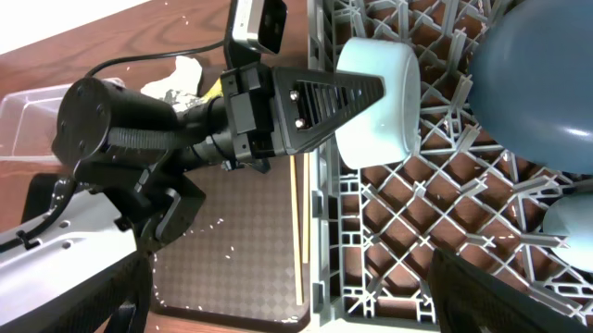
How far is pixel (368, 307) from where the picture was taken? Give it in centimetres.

roughly 35.9 cm

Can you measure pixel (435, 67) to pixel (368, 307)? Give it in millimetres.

roughly 319 mm

